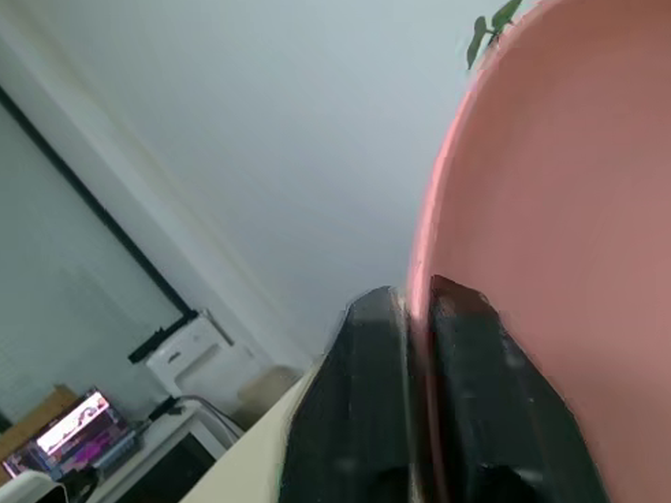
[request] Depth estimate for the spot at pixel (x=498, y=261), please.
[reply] Approx. 4.4 inches
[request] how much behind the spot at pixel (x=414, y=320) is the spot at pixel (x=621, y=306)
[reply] Approx. 1.8 inches
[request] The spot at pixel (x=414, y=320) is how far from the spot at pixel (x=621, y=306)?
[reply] Approx. 2.9 inches
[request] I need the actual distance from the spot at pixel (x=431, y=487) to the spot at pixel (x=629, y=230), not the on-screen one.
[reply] Approx. 3.7 inches
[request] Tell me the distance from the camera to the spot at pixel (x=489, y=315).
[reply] Approx. 3.0 inches
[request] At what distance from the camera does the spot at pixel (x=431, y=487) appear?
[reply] Approx. 2.8 inches
